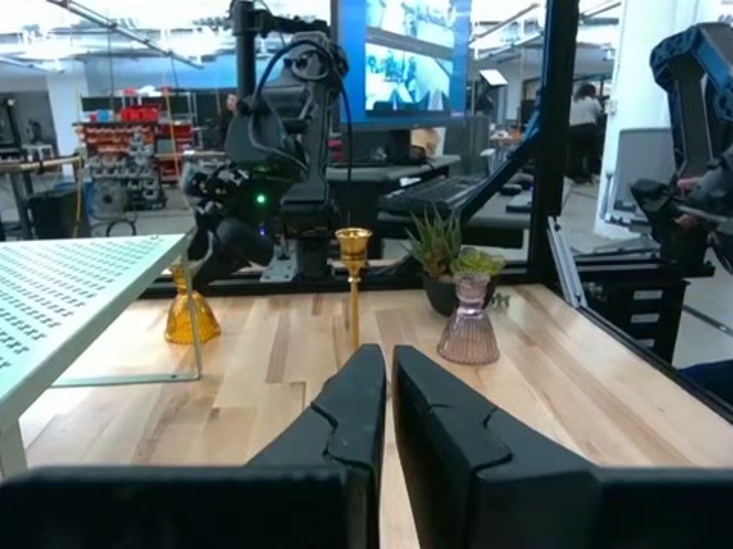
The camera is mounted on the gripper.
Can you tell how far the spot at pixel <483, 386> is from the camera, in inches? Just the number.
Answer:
17.8
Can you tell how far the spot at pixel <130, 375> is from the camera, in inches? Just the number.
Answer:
18.2
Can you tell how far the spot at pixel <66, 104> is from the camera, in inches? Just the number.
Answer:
132.7
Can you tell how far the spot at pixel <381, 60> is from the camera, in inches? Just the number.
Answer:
34.8
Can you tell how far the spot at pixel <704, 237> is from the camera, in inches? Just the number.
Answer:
26.4
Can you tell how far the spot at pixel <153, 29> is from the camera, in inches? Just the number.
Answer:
132.7
